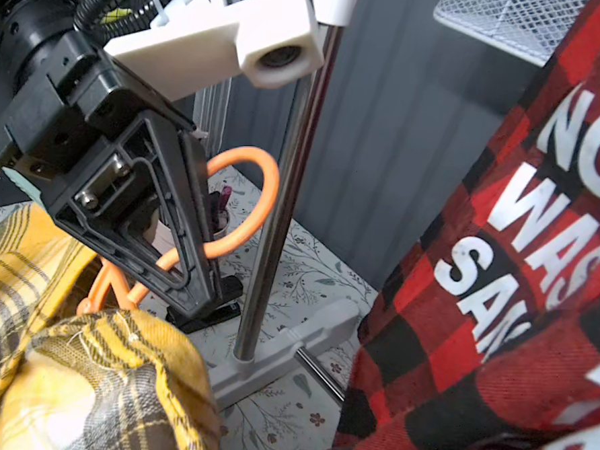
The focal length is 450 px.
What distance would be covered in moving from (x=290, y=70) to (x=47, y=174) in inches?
4.50

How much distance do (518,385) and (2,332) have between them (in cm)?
22.7

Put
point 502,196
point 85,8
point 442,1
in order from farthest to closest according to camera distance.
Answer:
1. point 442,1
2. point 502,196
3. point 85,8

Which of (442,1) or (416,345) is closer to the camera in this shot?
(416,345)

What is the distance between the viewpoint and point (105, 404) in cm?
15.9

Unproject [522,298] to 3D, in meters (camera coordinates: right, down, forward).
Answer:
(0.115, 0.039, 0.263)

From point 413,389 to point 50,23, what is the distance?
11.10 inches

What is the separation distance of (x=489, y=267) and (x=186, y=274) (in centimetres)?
19.3

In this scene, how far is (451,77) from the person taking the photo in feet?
1.92

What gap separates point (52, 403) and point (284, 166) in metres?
0.23

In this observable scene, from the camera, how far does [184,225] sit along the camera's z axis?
18.7 centimetres

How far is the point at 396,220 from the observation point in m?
0.67

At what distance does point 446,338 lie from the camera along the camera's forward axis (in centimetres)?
29.8

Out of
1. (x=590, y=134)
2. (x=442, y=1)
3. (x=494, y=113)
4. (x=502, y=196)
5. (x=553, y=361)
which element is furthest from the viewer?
(x=494, y=113)

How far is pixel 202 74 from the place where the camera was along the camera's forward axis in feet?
0.67

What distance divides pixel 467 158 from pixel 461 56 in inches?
4.14

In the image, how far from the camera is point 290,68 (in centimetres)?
20.7

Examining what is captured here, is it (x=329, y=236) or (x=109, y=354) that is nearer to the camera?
(x=109, y=354)

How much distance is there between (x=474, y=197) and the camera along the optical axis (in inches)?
13.35

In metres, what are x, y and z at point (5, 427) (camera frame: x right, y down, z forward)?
(-0.137, 0.087, 0.181)

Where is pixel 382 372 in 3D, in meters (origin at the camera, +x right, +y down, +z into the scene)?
(0.057, 0.100, 0.331)

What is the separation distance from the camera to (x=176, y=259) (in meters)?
0.20

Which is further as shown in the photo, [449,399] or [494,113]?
[494,113]
